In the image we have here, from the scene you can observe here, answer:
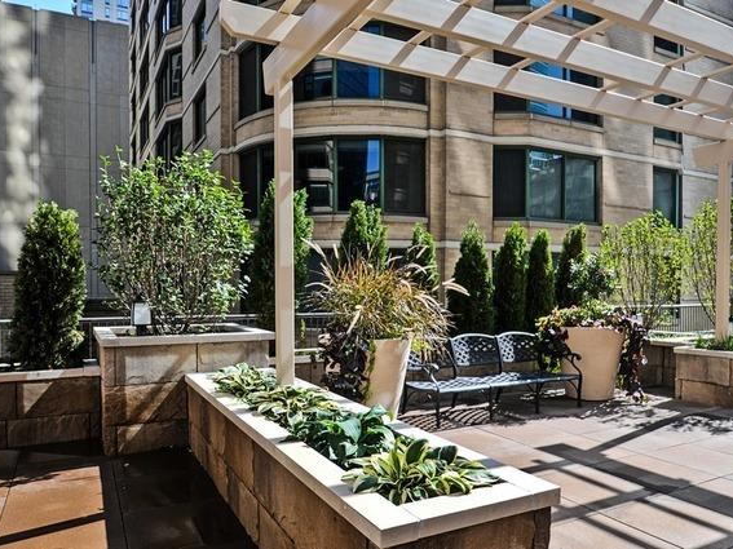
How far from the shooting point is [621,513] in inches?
144

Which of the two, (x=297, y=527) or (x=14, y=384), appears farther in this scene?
(x=14, y=384)

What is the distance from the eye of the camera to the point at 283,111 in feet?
14.1

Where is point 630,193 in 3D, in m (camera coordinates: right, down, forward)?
(7.01, -2.17, 15.47)

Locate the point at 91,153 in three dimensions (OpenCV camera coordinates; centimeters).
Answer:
(-819, -361, 1707)

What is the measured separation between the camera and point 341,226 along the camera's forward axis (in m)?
12.9

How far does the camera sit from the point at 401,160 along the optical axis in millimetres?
13138

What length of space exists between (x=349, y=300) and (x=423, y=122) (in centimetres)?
877

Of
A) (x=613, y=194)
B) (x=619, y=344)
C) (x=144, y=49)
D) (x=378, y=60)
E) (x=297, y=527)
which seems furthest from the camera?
(x=144, y=49)

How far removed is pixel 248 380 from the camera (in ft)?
14.0

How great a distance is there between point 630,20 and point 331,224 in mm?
9037

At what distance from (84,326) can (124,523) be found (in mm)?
3438

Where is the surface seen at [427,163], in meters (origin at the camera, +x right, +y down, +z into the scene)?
(1.38, -2.54, 13.21)

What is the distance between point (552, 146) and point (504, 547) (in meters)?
13.3

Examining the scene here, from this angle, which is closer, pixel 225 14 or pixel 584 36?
pixel 225 14

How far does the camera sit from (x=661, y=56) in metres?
16.2

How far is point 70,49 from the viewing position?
16921 mm

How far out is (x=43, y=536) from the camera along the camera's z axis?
3.34 meters

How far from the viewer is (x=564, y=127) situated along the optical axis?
47.2 ft

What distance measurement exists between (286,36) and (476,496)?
10.9 ft

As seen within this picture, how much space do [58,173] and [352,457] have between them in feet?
55.7

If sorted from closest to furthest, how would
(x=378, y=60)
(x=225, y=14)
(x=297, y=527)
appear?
(x=297, y=527) < (x=225, y=14) < (x=378, y=60)

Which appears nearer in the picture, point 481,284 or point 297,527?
point 297,527
